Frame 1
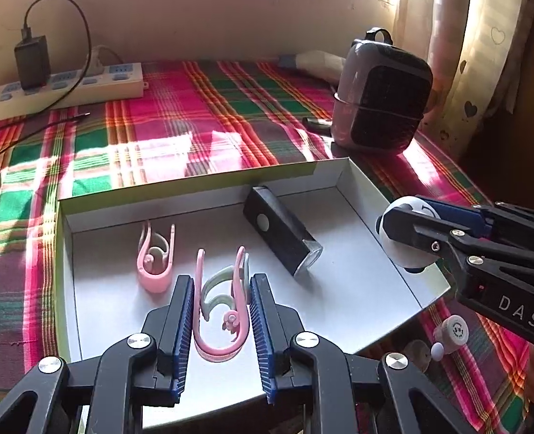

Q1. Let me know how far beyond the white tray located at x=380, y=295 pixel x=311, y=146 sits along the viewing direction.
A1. ~120mm.

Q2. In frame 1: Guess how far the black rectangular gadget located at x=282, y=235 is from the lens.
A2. ~201mm.

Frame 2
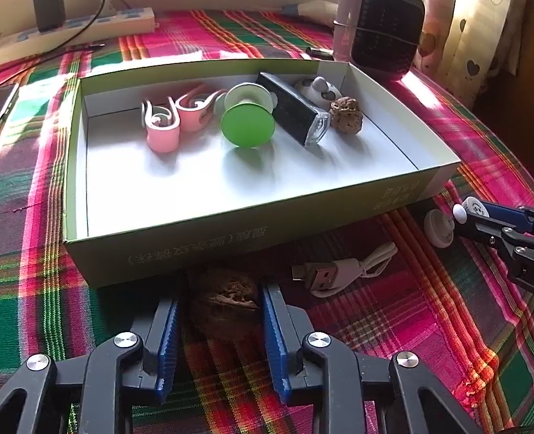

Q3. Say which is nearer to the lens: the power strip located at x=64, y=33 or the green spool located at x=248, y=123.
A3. The green spool.

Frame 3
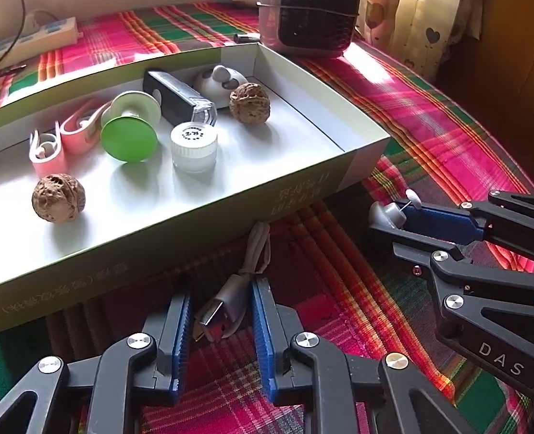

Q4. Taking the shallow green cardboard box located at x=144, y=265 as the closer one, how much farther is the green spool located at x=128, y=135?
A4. ~33mm.

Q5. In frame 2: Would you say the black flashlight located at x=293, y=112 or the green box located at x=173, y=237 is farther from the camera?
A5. The black flashlight.

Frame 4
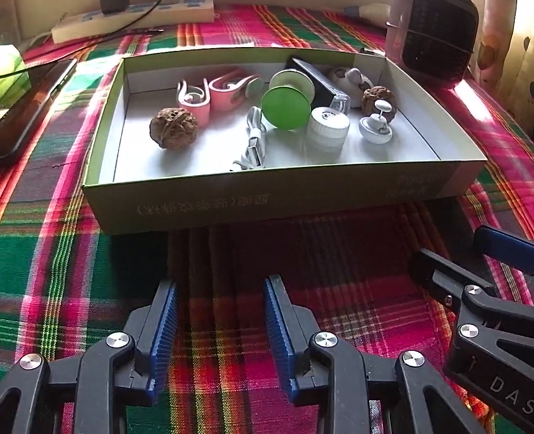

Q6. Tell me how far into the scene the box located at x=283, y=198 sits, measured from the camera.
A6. ~138mm.

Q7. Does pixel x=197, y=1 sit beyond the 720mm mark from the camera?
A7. No.

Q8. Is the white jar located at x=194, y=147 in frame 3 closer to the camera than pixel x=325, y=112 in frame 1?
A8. Yes.

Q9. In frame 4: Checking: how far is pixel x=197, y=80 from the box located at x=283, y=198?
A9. ~144mm.

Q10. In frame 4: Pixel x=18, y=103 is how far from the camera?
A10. ~193mm.

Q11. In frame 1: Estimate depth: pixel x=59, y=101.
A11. ~280mm.

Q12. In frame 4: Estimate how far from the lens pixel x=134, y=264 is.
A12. ~129mm.

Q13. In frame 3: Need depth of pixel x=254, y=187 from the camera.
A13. ~120mm.

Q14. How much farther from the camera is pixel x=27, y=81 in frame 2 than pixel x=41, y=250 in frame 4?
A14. 90mm.

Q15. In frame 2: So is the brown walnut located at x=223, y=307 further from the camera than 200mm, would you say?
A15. No.

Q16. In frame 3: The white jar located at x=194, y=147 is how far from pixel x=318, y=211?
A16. ~78mm.

